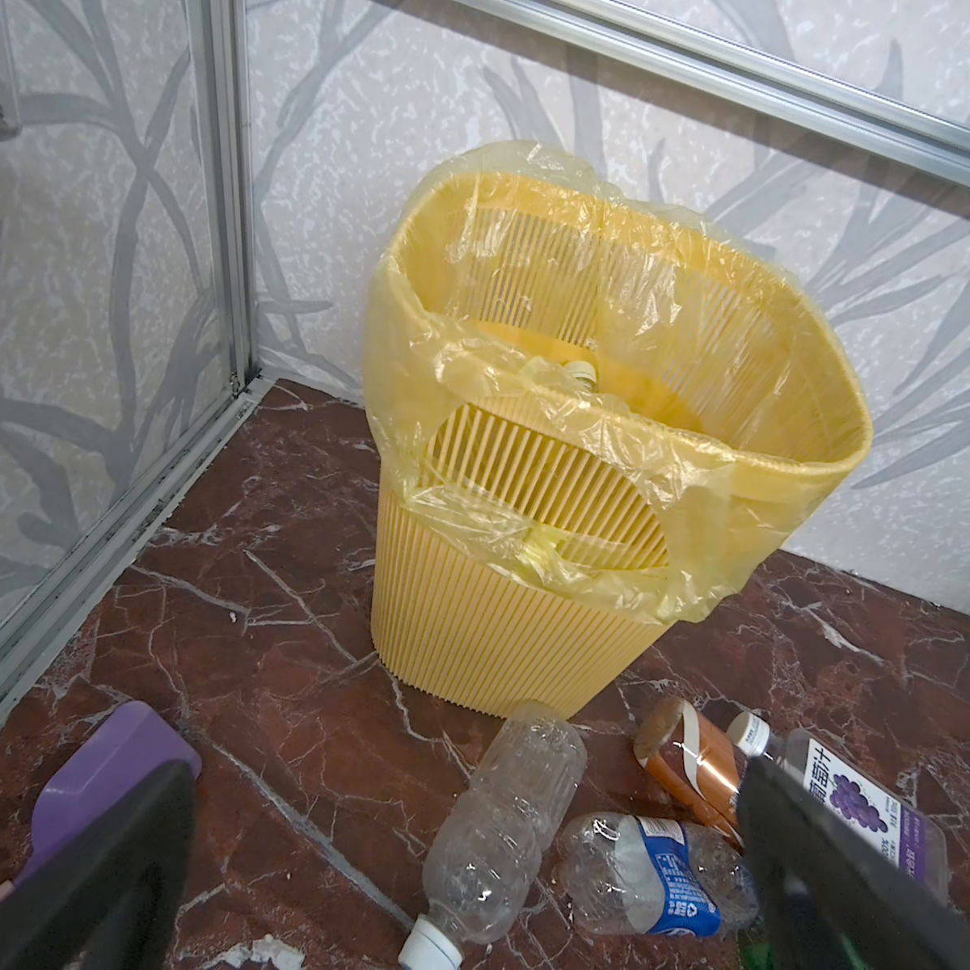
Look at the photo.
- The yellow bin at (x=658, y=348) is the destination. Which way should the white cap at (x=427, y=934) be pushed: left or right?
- right
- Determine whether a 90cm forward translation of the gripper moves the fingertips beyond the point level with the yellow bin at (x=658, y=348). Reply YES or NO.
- YES
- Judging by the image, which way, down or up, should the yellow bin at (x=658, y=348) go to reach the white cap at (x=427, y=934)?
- down
